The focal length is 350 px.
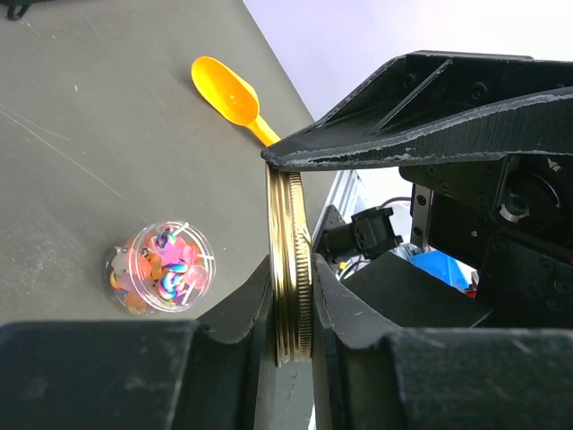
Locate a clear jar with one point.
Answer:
(115, 269)

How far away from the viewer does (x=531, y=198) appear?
14.7cm

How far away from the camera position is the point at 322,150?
0.12 meters

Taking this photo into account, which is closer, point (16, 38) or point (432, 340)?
point (432, 340)

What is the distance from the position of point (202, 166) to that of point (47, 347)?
45.2cm

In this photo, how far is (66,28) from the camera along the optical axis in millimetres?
363

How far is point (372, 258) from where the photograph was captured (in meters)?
0.60

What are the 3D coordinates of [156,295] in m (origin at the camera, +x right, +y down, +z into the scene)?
(-0.119, 0.070, 0.308)

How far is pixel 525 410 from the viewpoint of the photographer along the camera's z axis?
3.0cm

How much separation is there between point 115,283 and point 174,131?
216mm

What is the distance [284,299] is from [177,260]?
245 mm

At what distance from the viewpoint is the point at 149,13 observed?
1.543 ft

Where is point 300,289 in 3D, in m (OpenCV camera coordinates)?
(0.003, 0.022, 0.103)

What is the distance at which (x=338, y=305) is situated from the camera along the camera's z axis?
85 mm

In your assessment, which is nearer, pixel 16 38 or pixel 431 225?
pixel 431 225

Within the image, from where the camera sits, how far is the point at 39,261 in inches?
11.08

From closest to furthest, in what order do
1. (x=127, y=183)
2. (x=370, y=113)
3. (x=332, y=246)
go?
(x=370, y=113) < (x=127, y=183) < (x=332, y=246)

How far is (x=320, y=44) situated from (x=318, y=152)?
69.6 centimetres
